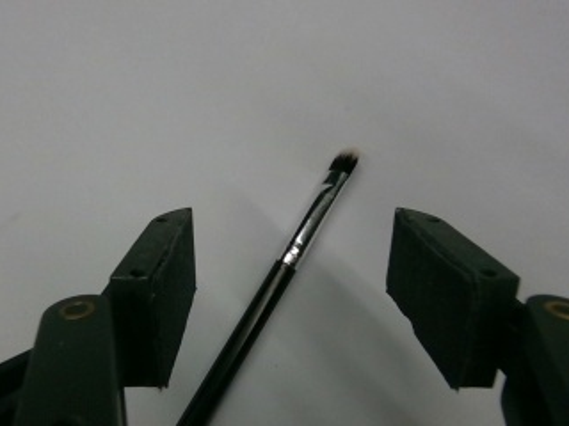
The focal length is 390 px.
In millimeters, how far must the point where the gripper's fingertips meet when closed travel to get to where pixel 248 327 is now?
33

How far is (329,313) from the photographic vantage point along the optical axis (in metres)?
0.128

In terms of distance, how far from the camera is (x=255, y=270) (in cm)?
13.1

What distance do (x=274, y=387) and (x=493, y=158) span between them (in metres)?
0.120

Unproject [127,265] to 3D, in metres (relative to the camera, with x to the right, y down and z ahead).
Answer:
(-0.029, 0.010, 0.069)

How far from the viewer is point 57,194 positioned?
0.136m

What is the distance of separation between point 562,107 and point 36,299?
0.218m

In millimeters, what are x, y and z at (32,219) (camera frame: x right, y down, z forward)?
(-90, 2, 132)

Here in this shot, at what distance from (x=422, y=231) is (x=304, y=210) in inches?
2.31

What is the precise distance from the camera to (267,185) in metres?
0.145

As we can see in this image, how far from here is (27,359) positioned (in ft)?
0.196

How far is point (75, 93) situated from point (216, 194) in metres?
0.076

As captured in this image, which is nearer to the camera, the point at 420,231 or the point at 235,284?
the point at 420,231

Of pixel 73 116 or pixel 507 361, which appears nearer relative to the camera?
pixel 507 361

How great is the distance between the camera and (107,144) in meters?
0.146

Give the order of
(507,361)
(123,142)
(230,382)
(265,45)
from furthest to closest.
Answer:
(265,45)
(123,142)
(230,382)
(507,361)

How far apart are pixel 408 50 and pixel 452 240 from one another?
0.405ft

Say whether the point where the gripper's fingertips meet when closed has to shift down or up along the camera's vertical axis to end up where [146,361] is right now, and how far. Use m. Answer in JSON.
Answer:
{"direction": "down", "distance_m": 0.018}

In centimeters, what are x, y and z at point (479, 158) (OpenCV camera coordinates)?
(7.6, -2.1, 15.7)

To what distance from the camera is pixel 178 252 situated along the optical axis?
0.268ft

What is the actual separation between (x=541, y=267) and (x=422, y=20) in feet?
0.397

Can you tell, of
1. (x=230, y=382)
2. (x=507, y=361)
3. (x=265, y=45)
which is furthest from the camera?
(x=265, y=45)

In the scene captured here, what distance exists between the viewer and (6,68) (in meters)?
0.156

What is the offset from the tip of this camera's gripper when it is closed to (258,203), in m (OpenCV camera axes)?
(-0.011, -0.012, 0.029)

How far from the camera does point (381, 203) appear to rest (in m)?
0.146

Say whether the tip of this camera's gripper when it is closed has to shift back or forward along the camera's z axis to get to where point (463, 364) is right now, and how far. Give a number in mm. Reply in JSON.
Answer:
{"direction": "back", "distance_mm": 38}

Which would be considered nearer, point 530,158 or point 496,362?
point 496,362
